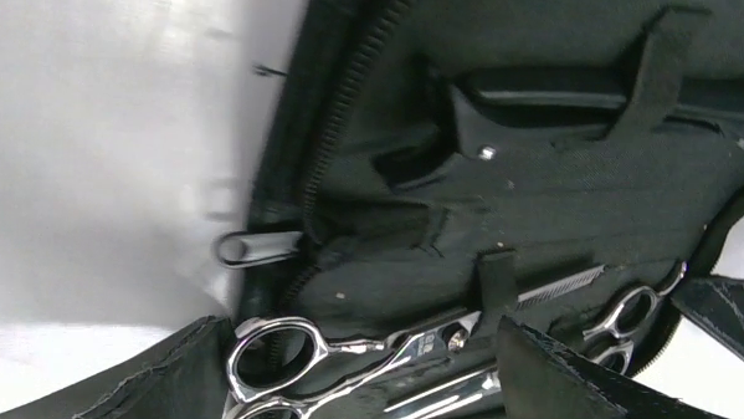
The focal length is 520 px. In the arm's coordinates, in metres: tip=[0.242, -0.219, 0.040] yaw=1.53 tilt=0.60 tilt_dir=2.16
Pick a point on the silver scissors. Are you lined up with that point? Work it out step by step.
Silver scissors: pixel (440, 333)
Where the gripper would land, going straight down: (336, 308)
Gap right in the picture: about 0.039 m
Gap up in the picture: about -0.023 m
Picture right, in the arm's axes = (cos(yaw), sin(yaw)) = (cos(1.53), sin(1.53)) = (0.041, 0.999)
Picture up, in the arm's axes = (-sin(yaw), cos(yaw)) = (-0.999, 0.041)
Move = gap right * picture right + gap up * picture up = 0.039 * (0.041, 0.999) + (-0.023) * (-0.999, 0.041) = (0.025, 0.038) m
Goal = tip + move = (0.242, -0.219) + (0.025, 0.038) = (0.267, -0.181) m
Distance to move = sqrt(0.025^2 + 0.038^2) = 0.045 m
Lined up (within 0.02 m)? 0.045 >= 0.02, so no
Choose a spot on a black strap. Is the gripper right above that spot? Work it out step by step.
Black strap: pixel (670, 34)
Where the gripper would land, going straight down: (336, 308)
Gap right in the picture: about 0.082 m
Gap up in the picture: about 0.076 m
Picture right, in the arm's axes = (cos(yaw), sin(yaw)) = (cos(1.53), sin(1.53)) = (0.041, 0.999)
Picture up, in the arm's axes = (-sin(yaw), cos(yaw)) = (-0.999, 0.041)
Move = gap right * picture right + gap up * picture up = 0.082 * (0.041, 0.999) + 0.076 * (-0.999, 0.041) = (-0.073, 0.085) m
Goal = tip + move = (0.242, -0.219) + (-0.073, 0.085) = (0.169, -0.134) m
Distance to move = sqrt((-0.073)^2 + 0.085^2) = 0.112 m
Lined up (within 0.02 m)? 0.112 >= 0.02, so no
